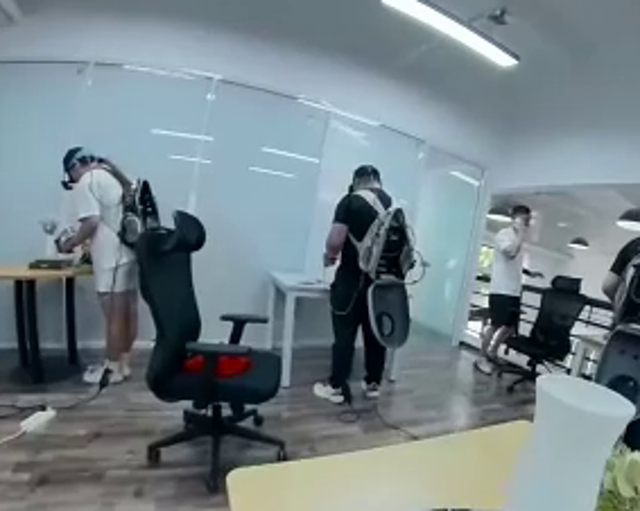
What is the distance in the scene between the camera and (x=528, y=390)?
276.7 centimetres

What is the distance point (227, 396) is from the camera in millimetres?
1484

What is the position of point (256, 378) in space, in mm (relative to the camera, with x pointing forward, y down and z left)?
(1618, 565, 321)

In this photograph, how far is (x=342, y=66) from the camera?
378.3 cm

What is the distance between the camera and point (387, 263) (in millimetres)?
2324

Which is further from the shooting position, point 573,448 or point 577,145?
point 577,145

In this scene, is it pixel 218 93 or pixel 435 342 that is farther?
pixel 435 342

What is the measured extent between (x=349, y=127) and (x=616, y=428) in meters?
4.00

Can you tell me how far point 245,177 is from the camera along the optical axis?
11.722ft

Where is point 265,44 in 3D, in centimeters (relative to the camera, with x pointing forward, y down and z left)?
(354.6, -213.5, 64.7)

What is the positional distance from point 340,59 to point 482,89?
1.95 m

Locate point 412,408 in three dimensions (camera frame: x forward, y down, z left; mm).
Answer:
(2346, 1145, -652)

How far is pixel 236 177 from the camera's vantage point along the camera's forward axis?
11.661 feet

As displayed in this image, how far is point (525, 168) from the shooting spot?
158.54 inches

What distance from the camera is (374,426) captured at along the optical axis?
2077mm

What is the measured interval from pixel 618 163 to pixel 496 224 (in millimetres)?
2202

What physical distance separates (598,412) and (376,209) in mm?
2170

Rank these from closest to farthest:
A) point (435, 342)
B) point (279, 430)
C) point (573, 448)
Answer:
point (573, 448) → point (279, 430) → point (435, 342)

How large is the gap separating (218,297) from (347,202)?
1.83m

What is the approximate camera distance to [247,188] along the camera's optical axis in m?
3.59

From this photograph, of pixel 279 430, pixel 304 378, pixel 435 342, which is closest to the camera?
pixel 279 430

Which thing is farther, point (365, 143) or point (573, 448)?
point (365, 143)

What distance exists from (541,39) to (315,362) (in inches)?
170.06
